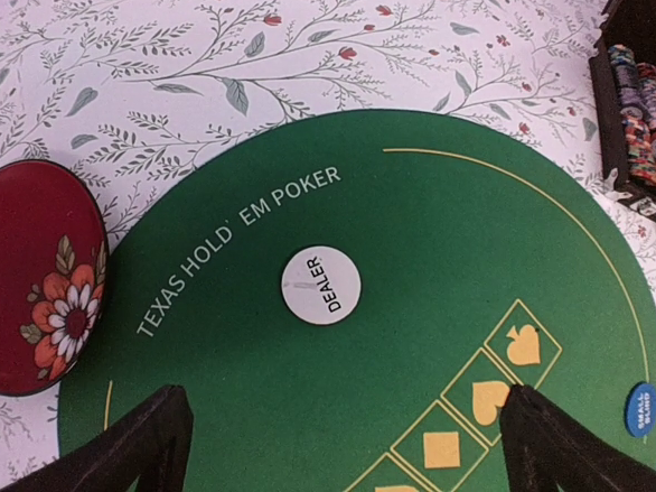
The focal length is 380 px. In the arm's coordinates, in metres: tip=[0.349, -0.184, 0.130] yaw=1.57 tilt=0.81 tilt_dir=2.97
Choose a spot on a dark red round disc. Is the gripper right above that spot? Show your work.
Dark red round disc: pixel (40, 279)
Spot straight below the gripper: (309, 380)
Offset right in the picture ≈ -0.178 m
Offset up in the picture ≈ 0.046 m
Picture right, in the arm's axes = (cos(yaw), sin(yaw)) = (cos(1.57), sin(1.57)) = (0.001, 1.000)
Picture up, in the arm's axes = (-sin(yaw), cos(yaw)) = (-1.000, 0.001)
Move = offset right * picture right + offset up * picture up = -0.178 * (0.001, 1.000) + 0.046 * (-1.000, 0.001) = (-0.046, -0.178) m
Goal = tip + move = (0.349, -0.184) + (-0.046, -0.178) = (0.303, -0.362) m
Distance to move = sqrt((-0.046)^2 + (-0.178)^2) = 0.184 m
Lined up (within 0.02 m)? 0.184 >= 0.02, so no
